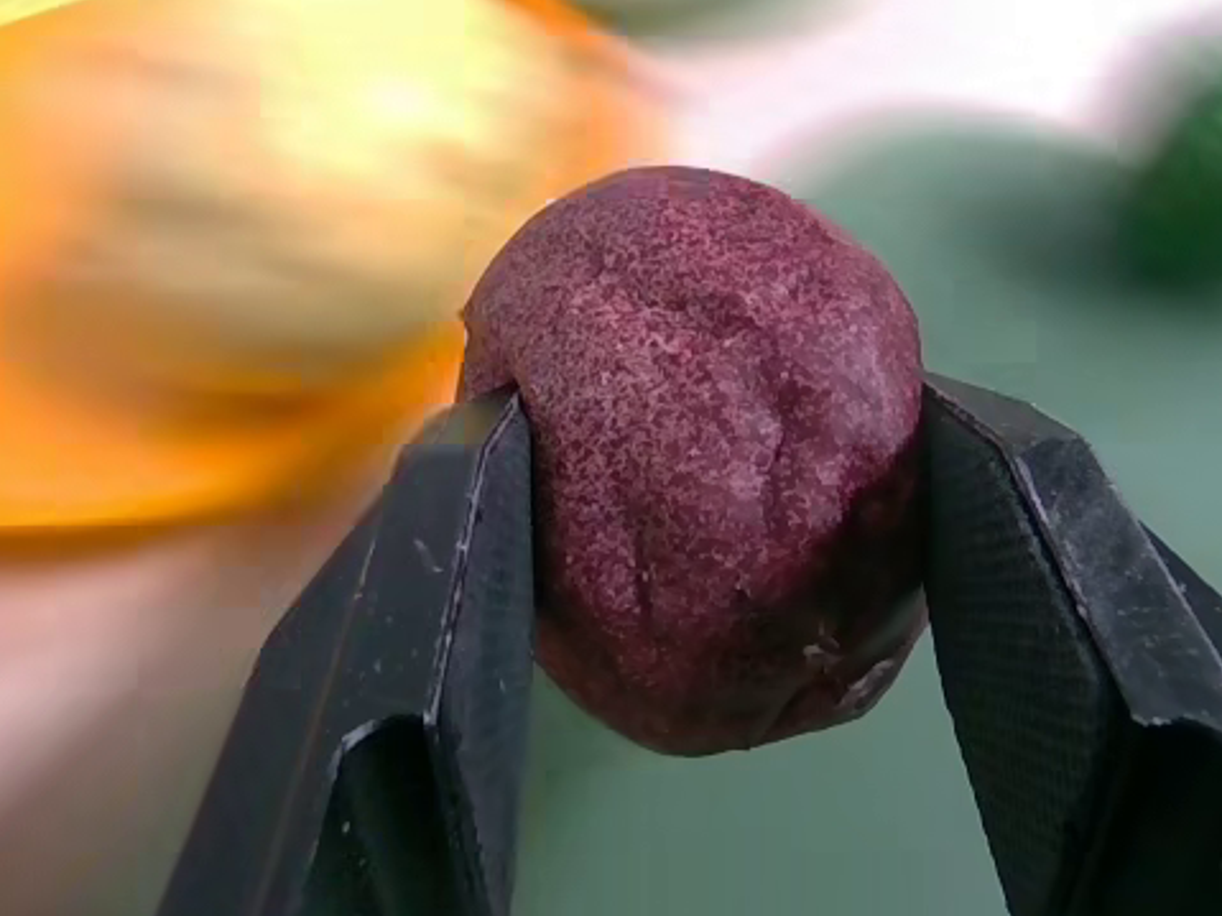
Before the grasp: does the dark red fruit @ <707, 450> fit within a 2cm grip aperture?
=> nope
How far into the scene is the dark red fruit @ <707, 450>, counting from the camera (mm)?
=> 89mm
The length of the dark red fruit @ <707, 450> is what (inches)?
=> 2.4in
